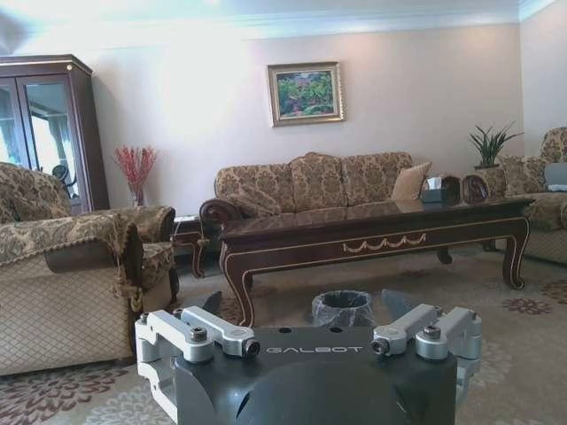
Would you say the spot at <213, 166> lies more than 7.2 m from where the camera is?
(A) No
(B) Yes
(A) No
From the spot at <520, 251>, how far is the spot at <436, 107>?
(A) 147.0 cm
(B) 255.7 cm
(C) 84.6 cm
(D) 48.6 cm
(B) 255.7 cm
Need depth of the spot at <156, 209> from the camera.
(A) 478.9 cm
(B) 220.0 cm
(B) 220.0 cm
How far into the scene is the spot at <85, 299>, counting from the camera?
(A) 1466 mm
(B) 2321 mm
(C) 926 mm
(A) 1466 mm
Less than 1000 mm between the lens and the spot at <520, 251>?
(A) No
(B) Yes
(A) No
